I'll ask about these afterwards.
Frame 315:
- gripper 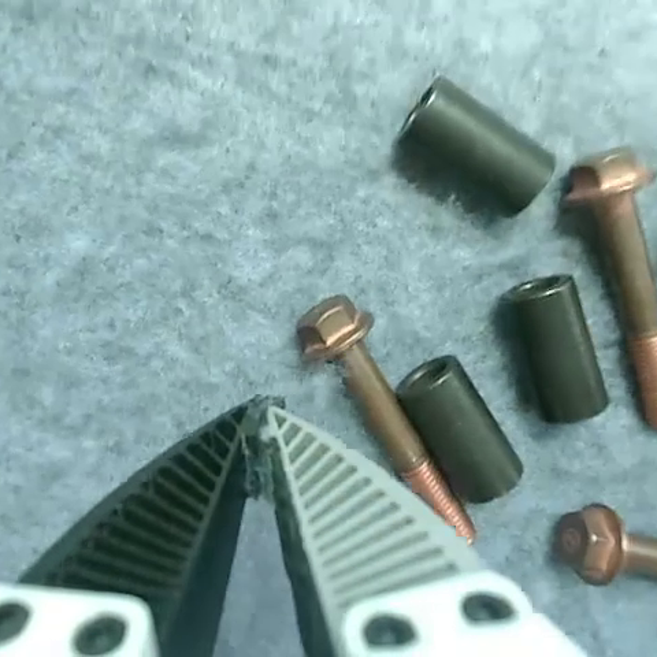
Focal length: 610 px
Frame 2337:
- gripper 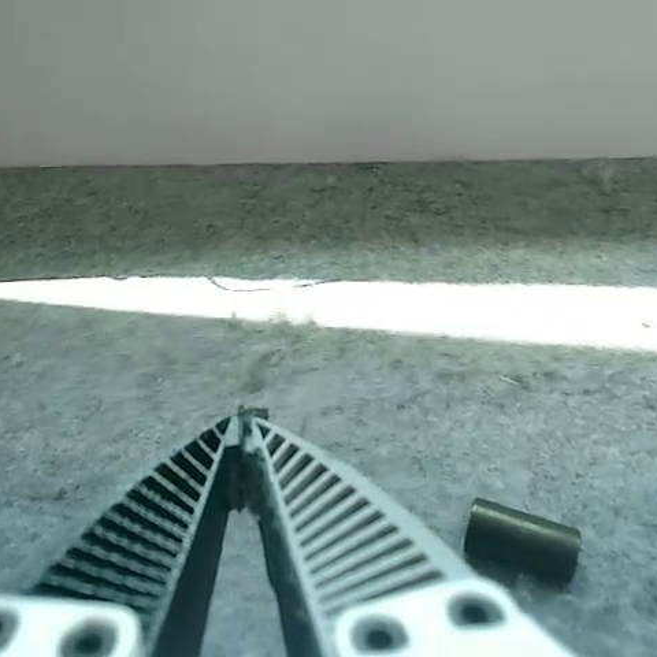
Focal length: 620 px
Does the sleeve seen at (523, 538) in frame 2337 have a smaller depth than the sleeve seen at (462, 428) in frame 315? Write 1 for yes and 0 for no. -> 0
